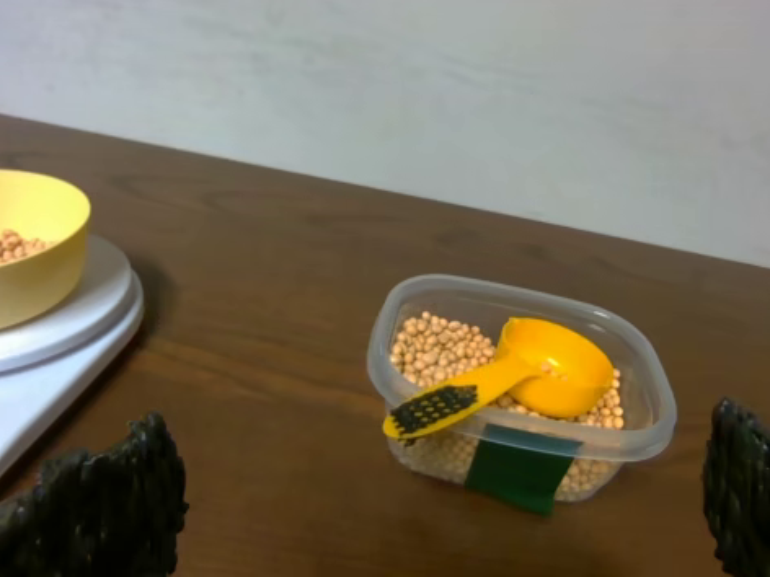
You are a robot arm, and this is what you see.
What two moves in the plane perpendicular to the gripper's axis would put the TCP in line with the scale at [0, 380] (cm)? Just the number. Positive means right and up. (-21.9, -8.4)
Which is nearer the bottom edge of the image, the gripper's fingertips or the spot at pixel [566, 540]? the spot at pixel [566, 540]
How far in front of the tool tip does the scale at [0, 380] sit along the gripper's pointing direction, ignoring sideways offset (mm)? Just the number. 146
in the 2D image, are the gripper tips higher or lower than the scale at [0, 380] lower
